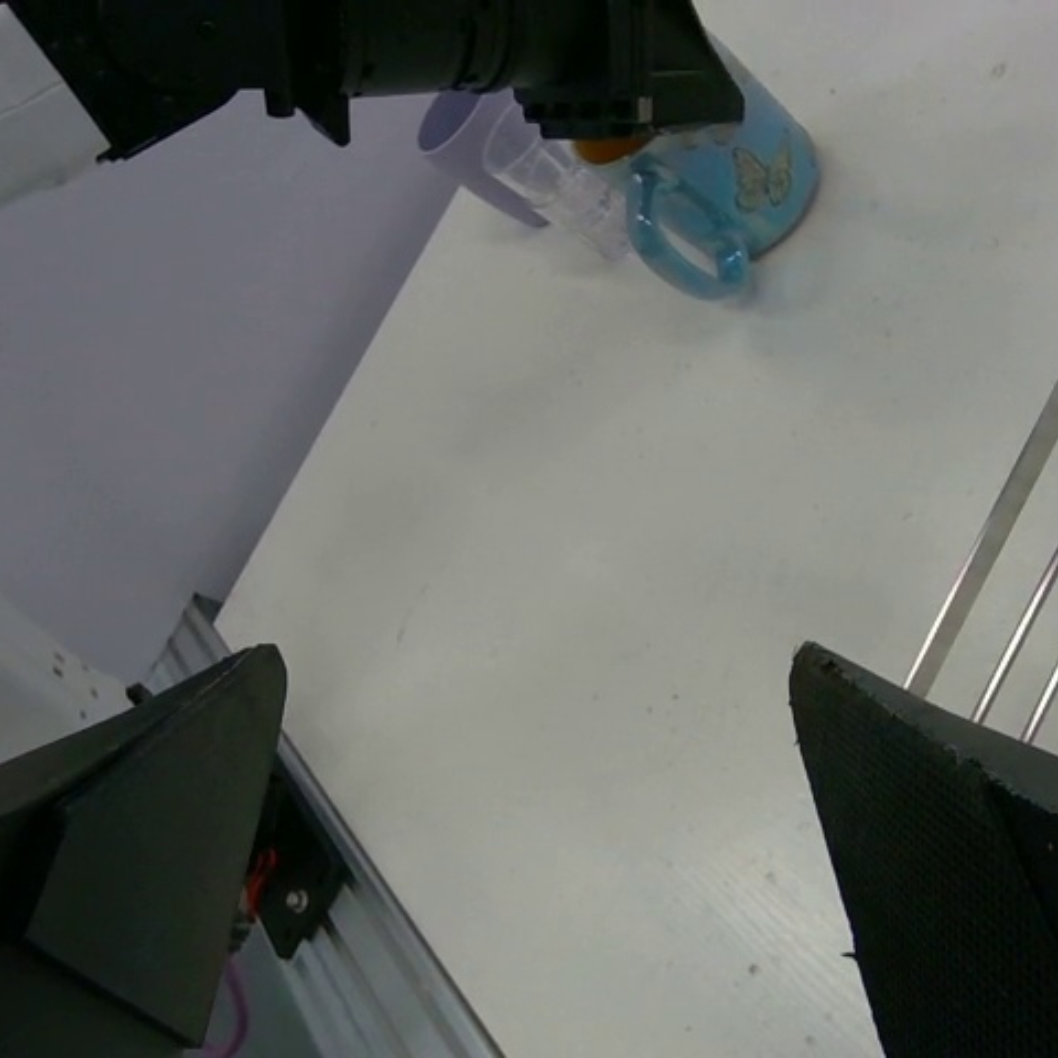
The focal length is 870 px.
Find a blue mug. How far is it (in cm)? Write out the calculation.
Pixel: (726, 188)
Edge pixels: (644, 259), (779, 105)
Span in the image = sqrt((779 - 644)**2 + (259 - 105)**2) = 205 px
Actual span ~ 10.7 cm
Distance from the camera = focal length * actual span / span in the image = 870 * 10.7 / 205 = 45.4 cm
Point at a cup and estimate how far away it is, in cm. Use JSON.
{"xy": [457, 126], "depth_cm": 61.6}
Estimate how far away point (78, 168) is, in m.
0.29
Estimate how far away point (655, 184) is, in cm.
42.1
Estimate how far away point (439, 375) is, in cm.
67.6
